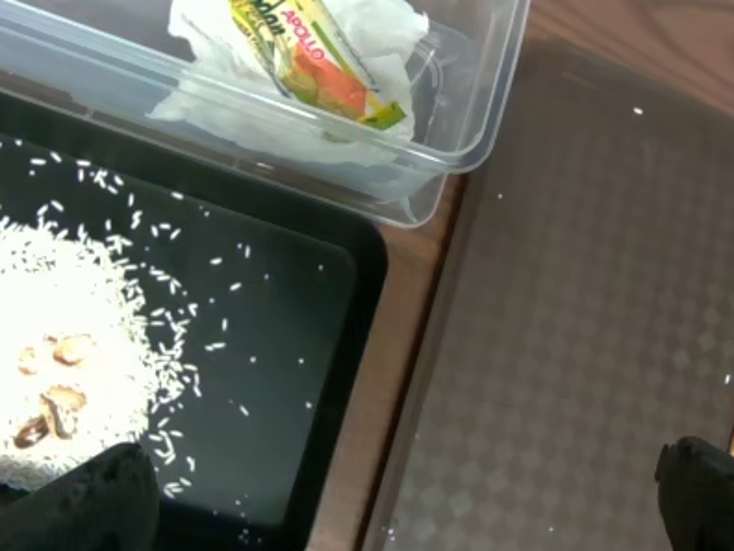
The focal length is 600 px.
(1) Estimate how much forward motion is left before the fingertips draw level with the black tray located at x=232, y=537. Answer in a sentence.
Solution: The black tray located at x=232, y=537 is 0.144 m ahead.
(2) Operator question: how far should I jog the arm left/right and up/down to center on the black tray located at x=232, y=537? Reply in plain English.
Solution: 0.088 m to the left and 0.193 m down, then it's aligned.
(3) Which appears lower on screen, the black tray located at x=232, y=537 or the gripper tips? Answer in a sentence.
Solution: In the picture, the black tray located at x=232, y=537 appears lower than the gripper tips.
